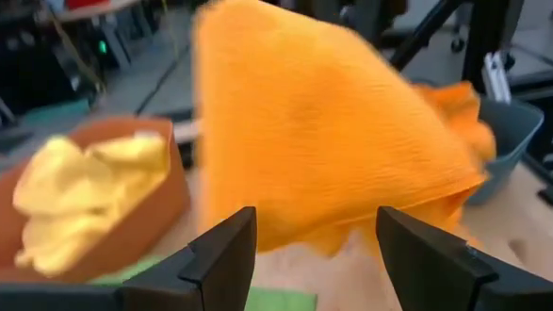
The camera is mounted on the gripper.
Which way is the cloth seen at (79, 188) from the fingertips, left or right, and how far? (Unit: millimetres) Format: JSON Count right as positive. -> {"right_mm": -281}
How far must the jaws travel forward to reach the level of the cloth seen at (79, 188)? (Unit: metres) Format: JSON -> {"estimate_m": 0.26}
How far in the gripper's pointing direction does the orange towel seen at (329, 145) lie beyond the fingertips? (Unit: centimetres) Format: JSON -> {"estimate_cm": 3}
